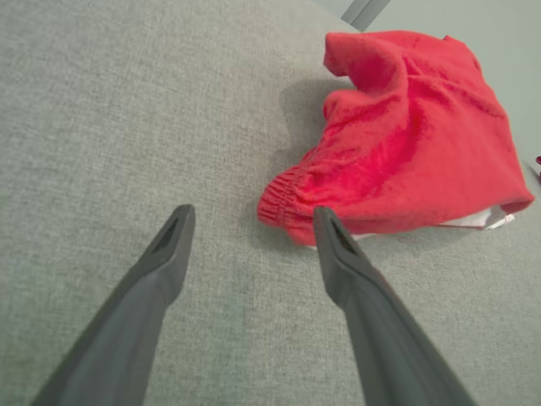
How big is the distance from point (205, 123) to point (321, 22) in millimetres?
235

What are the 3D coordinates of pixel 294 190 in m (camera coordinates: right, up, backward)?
(0.010, 0.005, -0.129)

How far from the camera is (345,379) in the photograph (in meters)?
0.14

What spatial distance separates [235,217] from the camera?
5.45 inches

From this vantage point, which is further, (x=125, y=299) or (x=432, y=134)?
(x=432, y=134)

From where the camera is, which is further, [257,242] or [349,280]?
[257,242]

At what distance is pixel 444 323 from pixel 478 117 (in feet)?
0.41

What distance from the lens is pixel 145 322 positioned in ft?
0.21

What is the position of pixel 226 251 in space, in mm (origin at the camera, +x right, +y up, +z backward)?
(-20, -22, -130)

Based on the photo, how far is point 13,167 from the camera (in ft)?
0.32

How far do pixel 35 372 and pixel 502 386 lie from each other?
26.4cm

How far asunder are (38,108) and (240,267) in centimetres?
10.8

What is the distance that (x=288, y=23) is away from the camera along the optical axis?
0.855ft

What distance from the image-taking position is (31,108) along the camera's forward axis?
107 millimetres

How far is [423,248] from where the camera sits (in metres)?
0.21

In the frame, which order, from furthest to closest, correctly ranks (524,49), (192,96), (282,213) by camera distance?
(524,49) > (192,96) > (282,213)

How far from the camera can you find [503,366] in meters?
0.21

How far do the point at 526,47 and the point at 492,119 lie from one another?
32.58 inches

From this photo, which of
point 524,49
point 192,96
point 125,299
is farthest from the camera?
point 524,49

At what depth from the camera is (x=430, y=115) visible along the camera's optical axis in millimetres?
163

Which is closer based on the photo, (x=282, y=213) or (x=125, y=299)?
(x=125, y=299)

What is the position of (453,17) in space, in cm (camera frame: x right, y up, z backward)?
(41.5, 42.3, -68.8)

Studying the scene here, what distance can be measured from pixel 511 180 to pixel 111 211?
0.21 m
